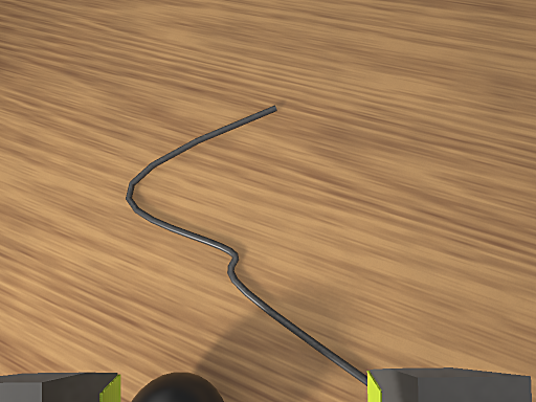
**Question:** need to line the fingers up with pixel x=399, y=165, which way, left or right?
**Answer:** Right

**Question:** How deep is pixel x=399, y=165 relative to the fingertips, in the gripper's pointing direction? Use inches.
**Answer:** 5.5 inches

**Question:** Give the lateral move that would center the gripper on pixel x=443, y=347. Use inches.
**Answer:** 4.3 inches to the right

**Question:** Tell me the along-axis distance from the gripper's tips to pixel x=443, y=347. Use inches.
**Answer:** 3.9 inches

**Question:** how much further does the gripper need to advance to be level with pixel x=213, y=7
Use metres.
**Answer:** 0.222 metres

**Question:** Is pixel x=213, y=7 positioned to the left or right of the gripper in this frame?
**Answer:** Left

